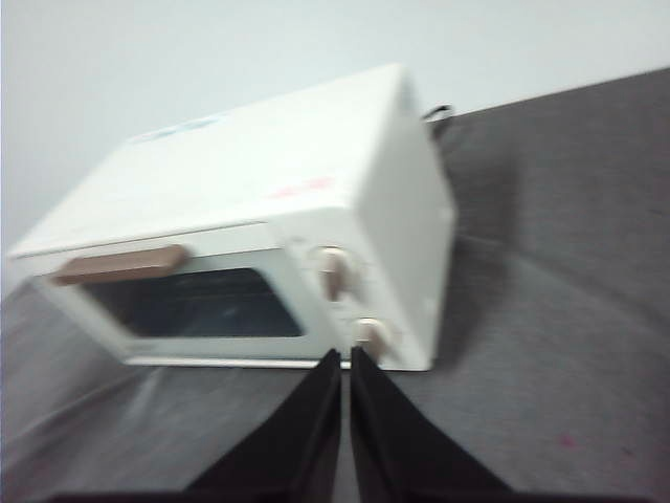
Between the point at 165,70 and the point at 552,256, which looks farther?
the point at 165,70

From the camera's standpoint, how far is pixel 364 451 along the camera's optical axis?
98mm

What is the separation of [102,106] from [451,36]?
1.997ft

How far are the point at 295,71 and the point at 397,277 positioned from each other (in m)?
0.501

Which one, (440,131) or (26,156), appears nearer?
(440,131)

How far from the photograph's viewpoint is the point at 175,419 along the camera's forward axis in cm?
48.5

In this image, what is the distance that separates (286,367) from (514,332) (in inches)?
8.77

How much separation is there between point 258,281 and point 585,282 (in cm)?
28.6

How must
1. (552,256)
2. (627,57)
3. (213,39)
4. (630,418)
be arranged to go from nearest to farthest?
1. (630,418)
2. (552,256)
3. (627,57)
4. (213,39)

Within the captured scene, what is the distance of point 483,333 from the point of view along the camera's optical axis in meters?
0.421

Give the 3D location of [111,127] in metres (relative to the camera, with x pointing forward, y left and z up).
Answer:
(0.872, 0.426, 0.225)

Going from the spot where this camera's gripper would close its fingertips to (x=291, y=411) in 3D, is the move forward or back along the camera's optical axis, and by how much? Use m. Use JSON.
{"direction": "back", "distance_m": 0.035}

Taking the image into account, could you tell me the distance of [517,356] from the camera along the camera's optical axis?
0.392 m

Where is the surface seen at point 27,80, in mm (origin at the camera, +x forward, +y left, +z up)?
(840, 561, 302)

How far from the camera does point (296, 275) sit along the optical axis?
344mm

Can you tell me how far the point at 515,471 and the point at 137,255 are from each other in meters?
0.319

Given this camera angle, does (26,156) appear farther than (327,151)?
Yes

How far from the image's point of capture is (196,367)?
53.3cm

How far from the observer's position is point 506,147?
62.0 centimetres

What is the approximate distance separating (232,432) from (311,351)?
11.4 centimetres

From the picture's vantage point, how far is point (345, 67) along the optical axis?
705 mm

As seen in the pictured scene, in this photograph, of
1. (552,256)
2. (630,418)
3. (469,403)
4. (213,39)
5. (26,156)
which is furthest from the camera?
(26,156)

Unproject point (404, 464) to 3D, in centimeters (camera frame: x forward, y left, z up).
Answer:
(7.1, -0.9, -3.2)

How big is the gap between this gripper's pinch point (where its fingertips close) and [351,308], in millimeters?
229

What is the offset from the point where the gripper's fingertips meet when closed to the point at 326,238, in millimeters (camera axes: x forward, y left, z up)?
(184, 12, 37)

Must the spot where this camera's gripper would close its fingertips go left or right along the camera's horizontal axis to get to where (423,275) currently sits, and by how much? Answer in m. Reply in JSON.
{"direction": "right", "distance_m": 0.065}

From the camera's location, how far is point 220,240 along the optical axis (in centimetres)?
34.1
